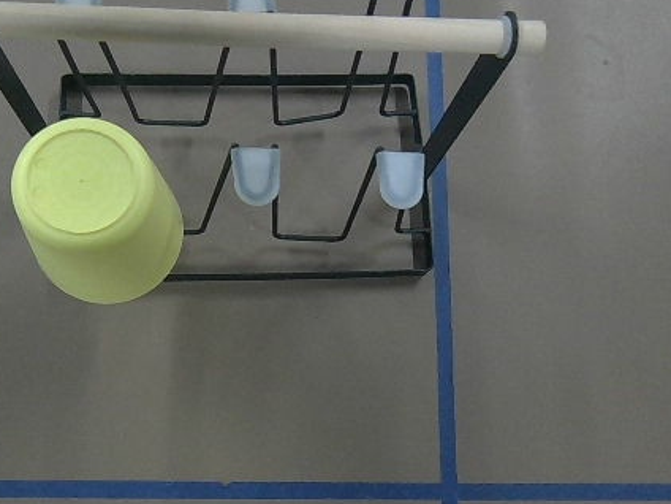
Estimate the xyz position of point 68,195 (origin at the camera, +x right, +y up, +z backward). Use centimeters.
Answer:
(-10.8, 2.3, -29.1)

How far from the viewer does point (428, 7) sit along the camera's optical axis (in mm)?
521

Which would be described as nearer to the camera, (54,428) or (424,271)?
(54,428)

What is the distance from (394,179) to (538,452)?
226mm

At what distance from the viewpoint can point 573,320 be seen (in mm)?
478

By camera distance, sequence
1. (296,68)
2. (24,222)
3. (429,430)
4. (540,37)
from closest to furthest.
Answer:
(24,222)
(540,37)
(429,430)
(296,68)

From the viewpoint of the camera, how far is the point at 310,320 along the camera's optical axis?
0.456m

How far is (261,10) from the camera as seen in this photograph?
0.328 metres

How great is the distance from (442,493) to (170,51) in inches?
13.04

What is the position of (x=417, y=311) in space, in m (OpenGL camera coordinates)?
(0.051, -0.037, -0.466)

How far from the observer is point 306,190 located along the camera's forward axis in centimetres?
47.6

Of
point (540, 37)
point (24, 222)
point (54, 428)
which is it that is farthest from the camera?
point (54, 428)

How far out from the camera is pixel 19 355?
1.403ft

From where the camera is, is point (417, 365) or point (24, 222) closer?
point (24, 222)

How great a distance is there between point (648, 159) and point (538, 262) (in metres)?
0.108

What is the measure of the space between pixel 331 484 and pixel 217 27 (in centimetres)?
26.9

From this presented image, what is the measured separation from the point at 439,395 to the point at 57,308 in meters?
0.240

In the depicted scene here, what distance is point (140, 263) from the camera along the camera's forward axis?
1.087 ft

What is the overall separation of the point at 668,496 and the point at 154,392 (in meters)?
0.320

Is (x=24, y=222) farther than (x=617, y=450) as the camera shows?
No

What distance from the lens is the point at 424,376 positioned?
1.498 ft

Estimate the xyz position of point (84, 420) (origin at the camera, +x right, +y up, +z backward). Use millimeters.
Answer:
(-149, -100, -424)

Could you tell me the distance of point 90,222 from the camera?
29.0 centimetres
